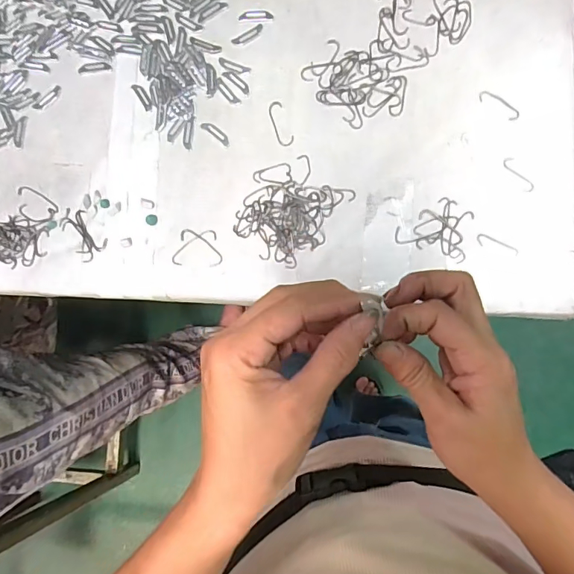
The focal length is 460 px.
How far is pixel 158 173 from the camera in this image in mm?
477

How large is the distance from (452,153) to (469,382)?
28.9 centimetres

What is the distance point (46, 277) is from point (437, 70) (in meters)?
0.455

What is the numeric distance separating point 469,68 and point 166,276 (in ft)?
1.220

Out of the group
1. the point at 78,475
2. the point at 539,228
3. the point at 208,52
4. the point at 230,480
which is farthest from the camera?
the point at 78,475

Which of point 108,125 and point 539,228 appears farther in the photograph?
point 108,125

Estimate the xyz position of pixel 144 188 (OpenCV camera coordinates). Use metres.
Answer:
(-0.148, -0.102, 0.475)

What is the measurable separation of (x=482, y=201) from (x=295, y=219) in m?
0.183

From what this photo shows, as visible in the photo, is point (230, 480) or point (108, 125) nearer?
point (230, 480)

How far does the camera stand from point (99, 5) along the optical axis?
500mm

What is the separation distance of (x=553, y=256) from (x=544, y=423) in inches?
35.13

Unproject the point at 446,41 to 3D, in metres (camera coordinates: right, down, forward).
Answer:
(0.162, -0.251, 0.467)

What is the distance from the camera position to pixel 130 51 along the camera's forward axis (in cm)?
49.3

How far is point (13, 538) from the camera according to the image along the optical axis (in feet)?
2.576

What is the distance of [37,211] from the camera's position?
0.482m

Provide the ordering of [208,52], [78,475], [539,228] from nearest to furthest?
[539,228] < [208,52] < [78,475]

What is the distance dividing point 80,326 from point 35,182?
33.62 inches

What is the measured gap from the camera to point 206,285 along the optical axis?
45.8 centimetres

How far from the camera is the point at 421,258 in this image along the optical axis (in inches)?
17.65

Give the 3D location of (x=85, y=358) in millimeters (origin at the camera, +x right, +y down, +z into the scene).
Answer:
(-324, 114, 734)

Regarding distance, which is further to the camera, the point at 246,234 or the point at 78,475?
the point at 78,475

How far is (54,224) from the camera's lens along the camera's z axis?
18.88 inches

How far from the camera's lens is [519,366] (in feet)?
3.808
